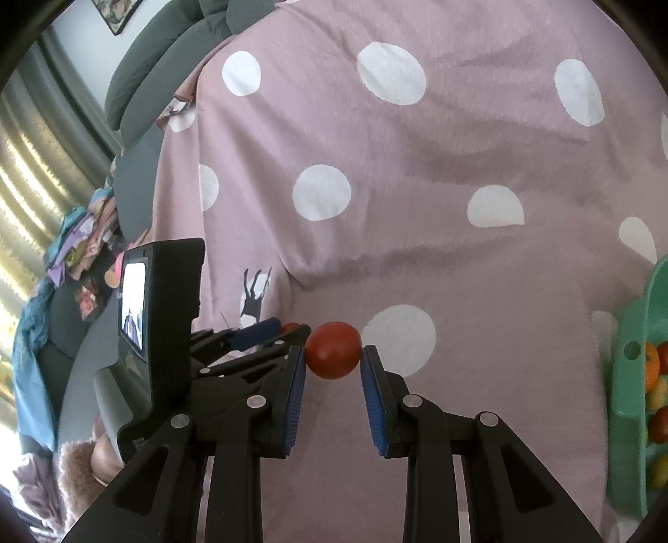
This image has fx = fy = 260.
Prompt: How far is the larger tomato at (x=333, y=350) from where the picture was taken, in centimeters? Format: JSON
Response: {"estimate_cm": 11.3}

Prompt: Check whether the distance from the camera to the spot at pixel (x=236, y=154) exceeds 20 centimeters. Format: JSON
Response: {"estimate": true}

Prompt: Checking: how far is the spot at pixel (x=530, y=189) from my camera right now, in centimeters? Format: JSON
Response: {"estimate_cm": 20.1}

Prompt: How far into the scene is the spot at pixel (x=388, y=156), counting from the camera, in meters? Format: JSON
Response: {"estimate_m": 0.246}

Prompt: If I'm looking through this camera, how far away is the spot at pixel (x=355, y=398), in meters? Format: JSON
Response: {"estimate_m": 0.196}

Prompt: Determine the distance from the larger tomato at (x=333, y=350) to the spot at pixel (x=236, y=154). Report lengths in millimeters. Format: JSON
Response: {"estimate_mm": 282}

